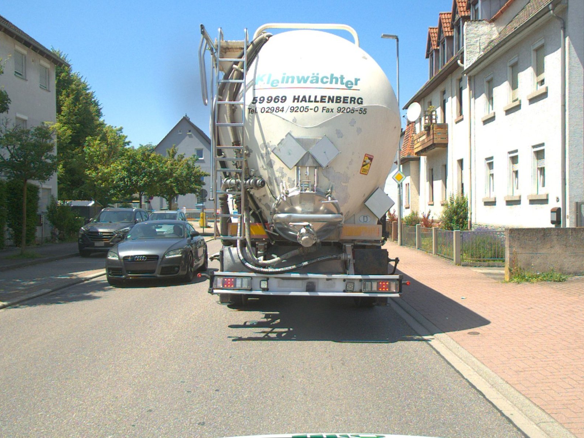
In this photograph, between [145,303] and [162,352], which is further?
[145,303]

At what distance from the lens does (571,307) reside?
8.59 m

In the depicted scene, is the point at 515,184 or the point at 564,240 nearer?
the point at 564,240

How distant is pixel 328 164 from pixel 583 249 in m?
7.48

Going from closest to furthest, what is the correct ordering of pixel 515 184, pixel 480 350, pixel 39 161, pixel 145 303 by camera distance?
pixel 480 350 < pixel 145 303 < pixel 39 161 < pixel 515 184

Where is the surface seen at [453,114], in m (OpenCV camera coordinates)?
(7.37, -4.54, 26.71)

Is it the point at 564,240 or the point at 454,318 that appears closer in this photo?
the point at 454,318

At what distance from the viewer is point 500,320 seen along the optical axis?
26.3ft

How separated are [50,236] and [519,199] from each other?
68.9 ft

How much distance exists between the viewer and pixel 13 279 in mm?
13770

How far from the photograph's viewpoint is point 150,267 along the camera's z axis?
1311cm

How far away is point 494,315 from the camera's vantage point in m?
8.46

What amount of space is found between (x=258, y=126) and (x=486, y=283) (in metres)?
6.93

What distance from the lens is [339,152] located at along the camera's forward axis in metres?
6.91

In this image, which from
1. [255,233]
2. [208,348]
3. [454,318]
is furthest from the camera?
[454,318]

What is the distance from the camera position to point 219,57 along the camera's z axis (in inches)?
278

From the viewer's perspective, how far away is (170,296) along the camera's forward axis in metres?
10.8

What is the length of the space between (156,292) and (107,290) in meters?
1.34

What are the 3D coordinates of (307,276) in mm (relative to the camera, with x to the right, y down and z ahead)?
(187, 649, 6989)

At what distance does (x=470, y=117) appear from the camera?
2407 centimetres

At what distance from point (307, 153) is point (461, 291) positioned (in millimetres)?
5292

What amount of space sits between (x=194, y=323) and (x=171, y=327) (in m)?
0.30

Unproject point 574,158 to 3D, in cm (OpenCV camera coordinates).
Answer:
(751, -154, 1548)
